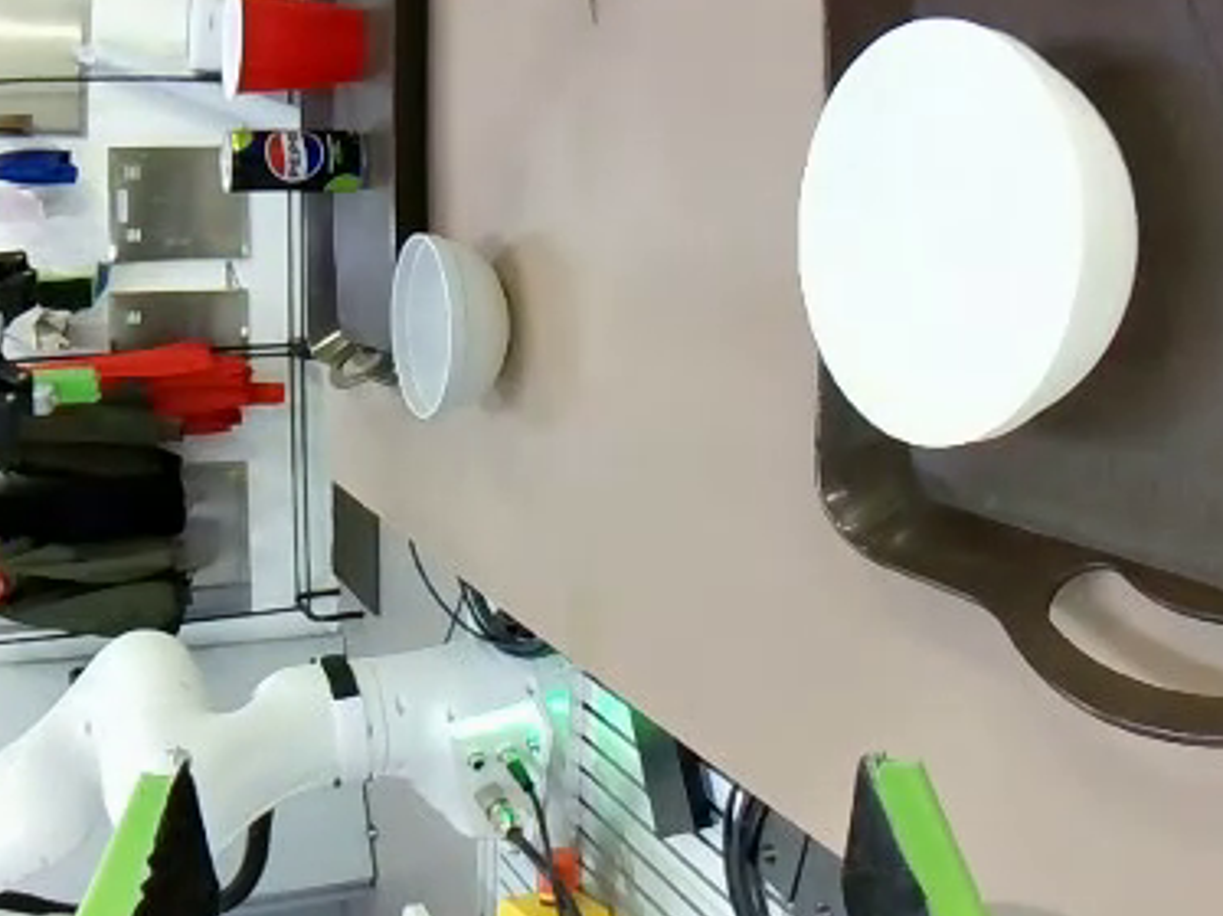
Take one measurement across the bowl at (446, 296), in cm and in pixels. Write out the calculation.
Actual span ≈ 9.9 cm
Edge pixels: (449, 240), (449, 410)
Span in the image = 410 - 240 = 170 px
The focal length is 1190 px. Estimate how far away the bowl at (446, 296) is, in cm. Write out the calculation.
Depth = focal length * actual span / span in the image = 1190 * 9.9 / 170 = 69.3 cm
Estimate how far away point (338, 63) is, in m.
0.94
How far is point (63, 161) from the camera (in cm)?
388.6
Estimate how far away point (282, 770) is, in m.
0.95
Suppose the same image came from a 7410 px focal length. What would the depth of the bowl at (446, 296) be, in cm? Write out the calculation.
Depth = focal length * actual span / span in the image = 7410 * 9.9 / 170 = 431.5 cm
